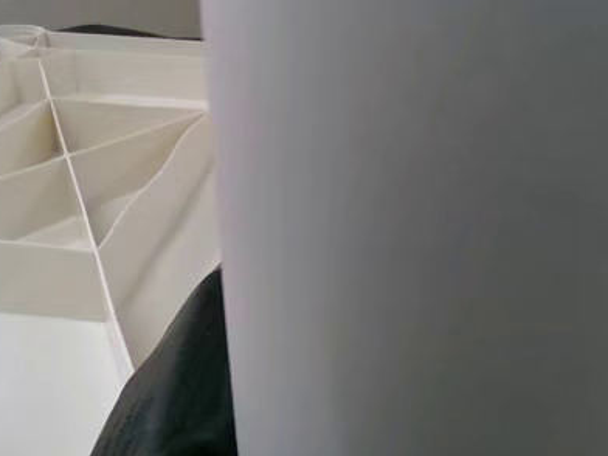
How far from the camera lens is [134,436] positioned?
6.3cm

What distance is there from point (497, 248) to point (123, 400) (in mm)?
44

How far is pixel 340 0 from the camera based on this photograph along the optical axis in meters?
0.04

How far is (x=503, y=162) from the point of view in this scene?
0.152 ft

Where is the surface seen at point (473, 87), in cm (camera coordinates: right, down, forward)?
(1.2, -1.0, 4.4)

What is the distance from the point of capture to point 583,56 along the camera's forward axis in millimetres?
43

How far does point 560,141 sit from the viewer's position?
4.5 centimetres

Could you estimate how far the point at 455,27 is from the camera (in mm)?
43

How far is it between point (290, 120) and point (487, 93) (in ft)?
0.05

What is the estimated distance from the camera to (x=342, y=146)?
0.161 ft

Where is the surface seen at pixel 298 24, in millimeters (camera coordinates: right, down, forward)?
(0, -16, 47)

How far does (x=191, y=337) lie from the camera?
0.228ft

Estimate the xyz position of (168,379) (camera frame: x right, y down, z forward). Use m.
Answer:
(-0.014, 0.015, 0.066)

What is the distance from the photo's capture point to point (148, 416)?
0.209 feet
